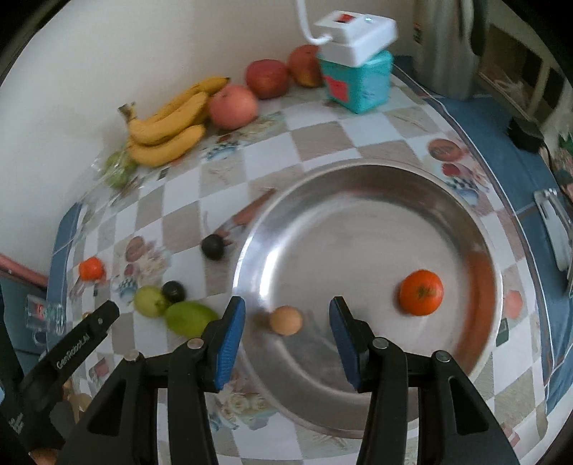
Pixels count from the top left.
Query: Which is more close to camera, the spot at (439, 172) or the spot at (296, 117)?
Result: the spot at (439, 172)
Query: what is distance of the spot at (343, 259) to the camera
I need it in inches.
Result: 7.5 inches
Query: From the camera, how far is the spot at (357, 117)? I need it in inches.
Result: 9.6 inches
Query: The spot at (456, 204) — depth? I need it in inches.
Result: 5.8 inches
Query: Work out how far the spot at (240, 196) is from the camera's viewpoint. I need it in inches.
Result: 9.6 inches
